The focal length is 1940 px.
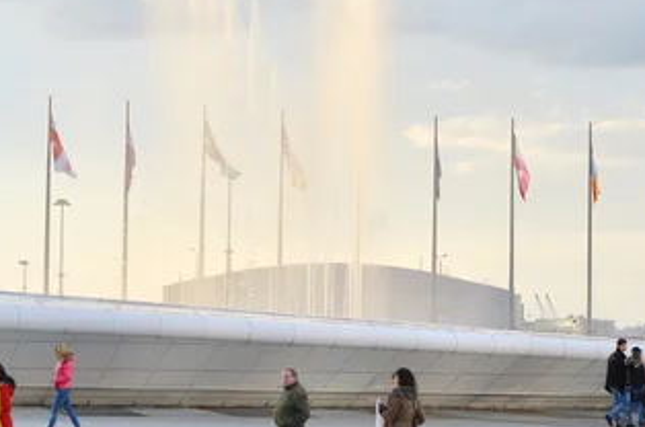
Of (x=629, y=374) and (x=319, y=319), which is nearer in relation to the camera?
(x=629, y=374)

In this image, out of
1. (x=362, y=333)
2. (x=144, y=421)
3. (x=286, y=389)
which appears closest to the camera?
(x=286, y=389)

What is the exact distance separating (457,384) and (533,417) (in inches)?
104

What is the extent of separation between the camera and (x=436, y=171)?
65.9 metres

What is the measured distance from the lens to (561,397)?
43.4 m

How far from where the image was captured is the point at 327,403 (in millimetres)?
39174

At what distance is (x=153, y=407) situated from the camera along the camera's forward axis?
3680 cm

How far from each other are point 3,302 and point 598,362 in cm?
1398

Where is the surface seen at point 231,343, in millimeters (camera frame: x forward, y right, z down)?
(36915, -1736, 2476)

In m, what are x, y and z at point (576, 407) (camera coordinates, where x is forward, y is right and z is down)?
(43.46, 5.64, 4.31)

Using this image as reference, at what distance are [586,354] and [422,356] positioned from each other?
4756 mm

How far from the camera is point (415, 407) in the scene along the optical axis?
21.1 m

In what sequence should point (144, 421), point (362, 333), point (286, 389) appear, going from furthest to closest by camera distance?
point (362, 333)
point (144, 421)
point (286, 389)

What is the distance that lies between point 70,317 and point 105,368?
57.0 inches

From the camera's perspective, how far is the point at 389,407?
21.0 m

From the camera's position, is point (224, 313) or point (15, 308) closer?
point (15, 308)

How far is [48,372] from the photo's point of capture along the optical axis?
35237 millimetres

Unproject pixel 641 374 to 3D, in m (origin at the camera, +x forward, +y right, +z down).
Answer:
(34.24, 5.59, 2.82)

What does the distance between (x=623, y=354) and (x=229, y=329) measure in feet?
24.7

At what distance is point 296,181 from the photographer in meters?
62.6

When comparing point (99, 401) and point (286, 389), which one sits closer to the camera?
point (286, 389)

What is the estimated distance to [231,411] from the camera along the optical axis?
36559 millimetres

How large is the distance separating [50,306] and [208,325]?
9.94ft
